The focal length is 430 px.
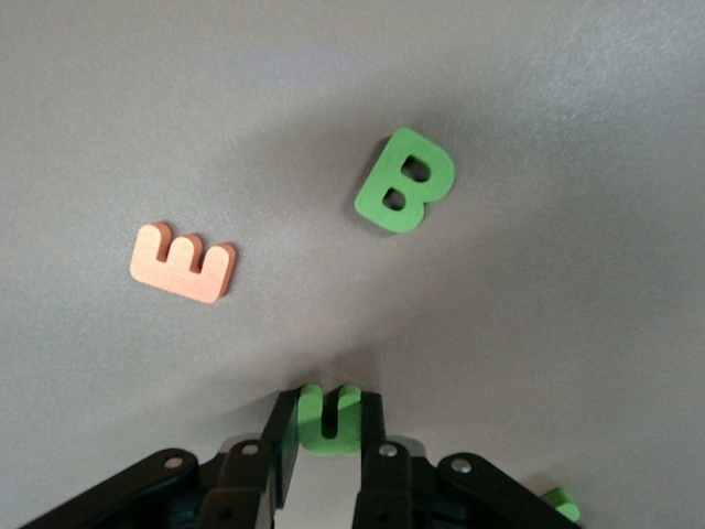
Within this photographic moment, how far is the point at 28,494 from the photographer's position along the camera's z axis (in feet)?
0.539

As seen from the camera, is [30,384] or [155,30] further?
[30,384]

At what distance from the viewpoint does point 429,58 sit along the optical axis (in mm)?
138

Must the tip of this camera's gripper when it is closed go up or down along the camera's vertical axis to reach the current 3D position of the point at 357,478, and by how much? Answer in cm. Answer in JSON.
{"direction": "down", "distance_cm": 1.9}

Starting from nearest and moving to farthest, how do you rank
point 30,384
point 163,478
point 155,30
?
1. point 163,478
2. point 155,30
3. point 30,384

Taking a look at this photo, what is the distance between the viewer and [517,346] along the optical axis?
0.156 metres

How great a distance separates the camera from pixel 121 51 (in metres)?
0.137

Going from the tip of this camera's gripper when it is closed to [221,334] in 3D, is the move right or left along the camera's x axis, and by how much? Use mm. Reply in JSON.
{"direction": "left", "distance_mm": 38}

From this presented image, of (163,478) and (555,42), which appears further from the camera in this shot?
(555,42)

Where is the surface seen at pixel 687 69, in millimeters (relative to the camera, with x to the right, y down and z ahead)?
(109, -65, 140)

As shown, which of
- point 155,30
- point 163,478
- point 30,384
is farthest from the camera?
point 30,384

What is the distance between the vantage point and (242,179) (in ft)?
0.473

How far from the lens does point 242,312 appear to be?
0.152m

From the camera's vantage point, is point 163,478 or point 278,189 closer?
point 163,478

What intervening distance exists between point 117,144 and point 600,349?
0.185m

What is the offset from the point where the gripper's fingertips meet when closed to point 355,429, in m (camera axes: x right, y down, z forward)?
(0.010, -0.005, -0.013)

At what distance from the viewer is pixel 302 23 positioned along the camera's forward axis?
0.445 ft

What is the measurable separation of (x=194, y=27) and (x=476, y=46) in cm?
9.1

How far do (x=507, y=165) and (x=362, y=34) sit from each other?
0.064m

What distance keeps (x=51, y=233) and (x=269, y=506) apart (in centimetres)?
11.8

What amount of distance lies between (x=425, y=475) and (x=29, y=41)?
17.9 centimetres

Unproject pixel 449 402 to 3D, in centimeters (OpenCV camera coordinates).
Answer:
(3.5, 5.0, 15.9)

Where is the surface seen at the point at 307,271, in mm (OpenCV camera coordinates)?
(-17, 1, 150)

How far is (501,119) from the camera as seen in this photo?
14.2 cm

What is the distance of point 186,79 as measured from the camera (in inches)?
5.45

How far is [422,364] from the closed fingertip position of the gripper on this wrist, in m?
0.045

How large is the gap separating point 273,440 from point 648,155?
0.504ft
